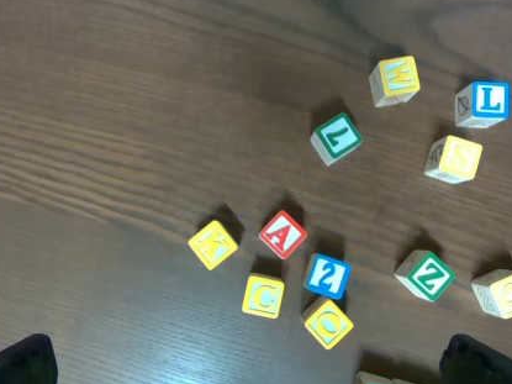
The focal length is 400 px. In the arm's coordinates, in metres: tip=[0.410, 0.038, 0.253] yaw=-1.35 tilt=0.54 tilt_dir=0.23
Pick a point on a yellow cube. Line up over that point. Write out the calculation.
Yellow cube: at (212, 245)
Spot straight below the gripper: (244, 280)
Error right in the image ≈ -0.026 m
Error up in the image ≈ 0.030 m
Image right, in the arm's axes = (cos(yaw), sin(yaw)) = (cos(-1.35), sin(-1.35)) = (0.219, -0.976)
Image up, in the arm's axes = (-sin(yaw), cos(yaw)) = (0.976, 0.219)
Move = error right * image right + error up * image up = -0.026 * (0.219, -0.976) + 0.030 * (0.976, 0.219) = (0.024, 0.032) m
New position = tip + move = (0.410, 0.038) + (0.024, 0.032) = (0.434, 0.070) m
Length of the move = sqrt(0.024^2 + 0.032^2) = 0.040 m
Lined up before the move (within 0.02 m)? 0.040 >= 0.02, so no
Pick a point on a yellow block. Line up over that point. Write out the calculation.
Yellow block: at (328, 325)
Spot straight below the gripper: (244, 280)
Error right in the image ≈ 0.068 m
Error up in the image ≈ -0.034 m
Image right, in the arm's axes = (cos(yaw), sin(yaw)) = (cos(-1.35), sin(-1.35)) = (0.219, -0.976)
Image up, in the arm's axes = (-sin(yaw), cos(yaw)) = (0.976, 0.219)
Move = error right * image right + error up * image up = 0.068 * (0.219, -0.976) + (-0.034) * (0.976, 0.219) = (-0.018, -0.074) m
New position = tip + move = (0.410, 0.038) + (-0.018, -0.074) = (0.392, -0.036) m
Length of the move = sqrt((-0.018)^2 + (-0.074)^2) = 0.076 m
Lined up before the move (within 0.02 m)? 0.076 >= 0.02, so no
